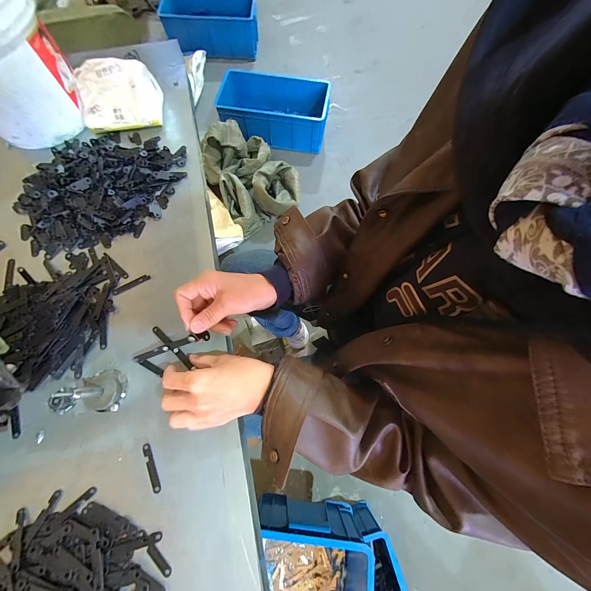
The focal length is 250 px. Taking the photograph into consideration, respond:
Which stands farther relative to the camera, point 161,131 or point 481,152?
point 161,131

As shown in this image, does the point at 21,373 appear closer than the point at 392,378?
No

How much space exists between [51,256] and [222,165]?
1.149 meters

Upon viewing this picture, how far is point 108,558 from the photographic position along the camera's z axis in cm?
25.4

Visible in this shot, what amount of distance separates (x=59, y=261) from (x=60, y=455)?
255 millimetres

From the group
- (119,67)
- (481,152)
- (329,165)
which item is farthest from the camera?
(329,165)

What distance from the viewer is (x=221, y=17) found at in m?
1.558

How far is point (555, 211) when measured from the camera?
4.29 inches

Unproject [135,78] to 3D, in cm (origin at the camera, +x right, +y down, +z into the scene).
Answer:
(-25.2, -34.2, 39.1)

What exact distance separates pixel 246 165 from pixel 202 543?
1.374m

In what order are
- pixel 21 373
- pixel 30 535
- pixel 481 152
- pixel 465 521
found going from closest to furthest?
1. pixel 481 152
2. pixel 465 521
3. pixel 30 535
4. pixel 21 373

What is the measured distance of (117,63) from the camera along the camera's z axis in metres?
0.377

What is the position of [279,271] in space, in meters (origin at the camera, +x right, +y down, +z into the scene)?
(-0.019, -0.029, 0.296)

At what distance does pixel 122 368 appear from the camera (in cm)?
31.7

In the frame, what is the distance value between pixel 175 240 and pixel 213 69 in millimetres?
1957

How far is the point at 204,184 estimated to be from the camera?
1.378 ft

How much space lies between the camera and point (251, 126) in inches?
53.31

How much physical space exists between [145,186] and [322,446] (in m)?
0.446

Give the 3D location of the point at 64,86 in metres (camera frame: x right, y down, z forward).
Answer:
(-0.371, -0.334, 0.398)

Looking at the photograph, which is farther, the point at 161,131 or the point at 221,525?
the point at 161,131

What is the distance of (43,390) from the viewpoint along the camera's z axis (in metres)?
0.304

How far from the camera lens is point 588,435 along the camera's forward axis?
121mm

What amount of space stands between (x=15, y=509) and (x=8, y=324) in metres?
0.212
